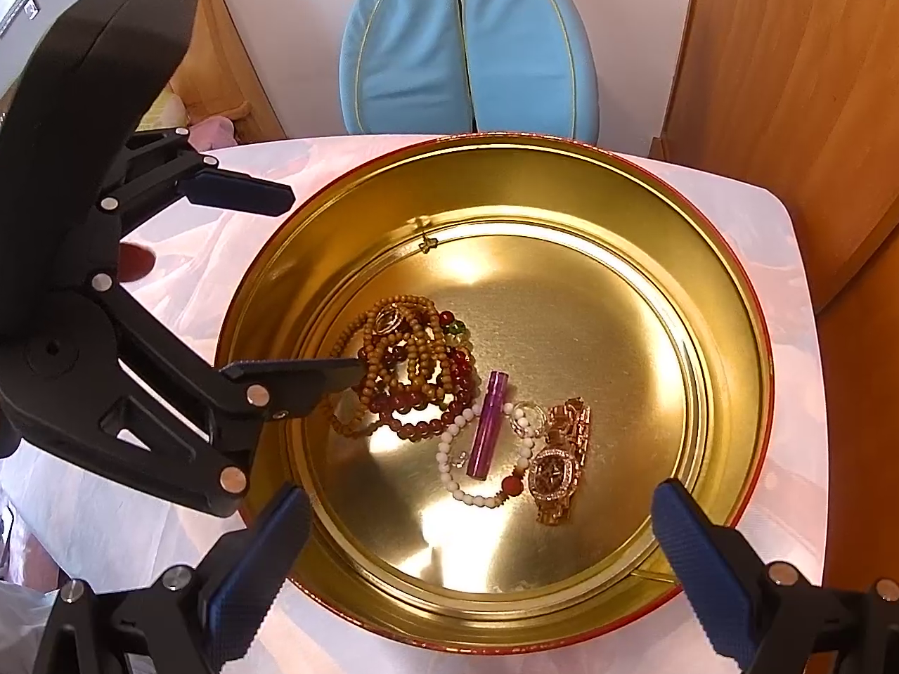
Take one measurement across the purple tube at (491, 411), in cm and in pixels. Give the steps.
Actual size ≈ 6.0 cm
Opposite edges: (476, 479), (500, 372)
Size in the image = √((500 - 476)² + (479 - 372)²) = 110 px
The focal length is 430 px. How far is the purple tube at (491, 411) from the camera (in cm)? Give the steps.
Depth = focal length · actual size / size in the image = 430 · 6.0 / 110 = 23.5 cm
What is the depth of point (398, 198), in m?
0.26
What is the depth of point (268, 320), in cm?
22.2
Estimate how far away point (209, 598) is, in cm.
6.2
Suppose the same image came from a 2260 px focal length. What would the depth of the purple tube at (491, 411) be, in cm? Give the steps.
Depth = focal length · actual size / size in the image = 2260 · 6.0 / 110 = 123.3 cm
